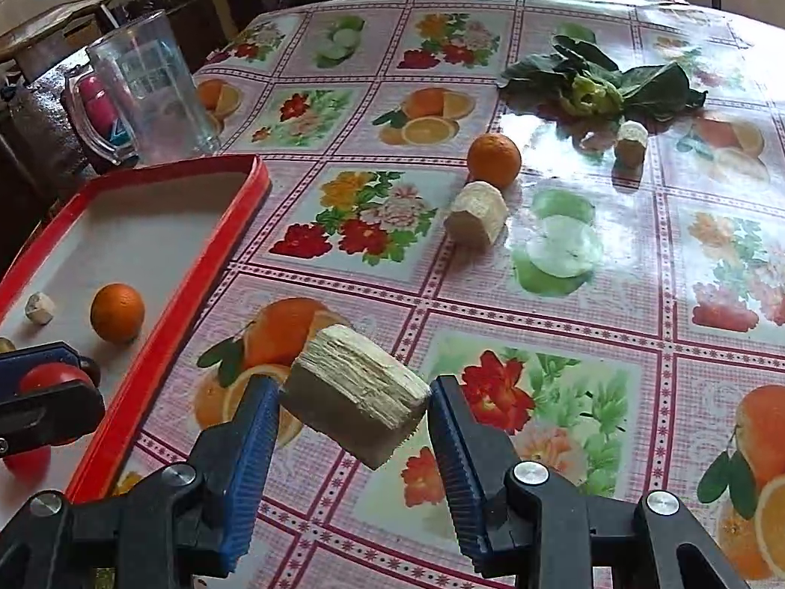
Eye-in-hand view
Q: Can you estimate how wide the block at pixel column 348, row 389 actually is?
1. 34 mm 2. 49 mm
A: 1
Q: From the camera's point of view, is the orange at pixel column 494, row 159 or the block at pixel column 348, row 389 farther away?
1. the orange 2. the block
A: 1
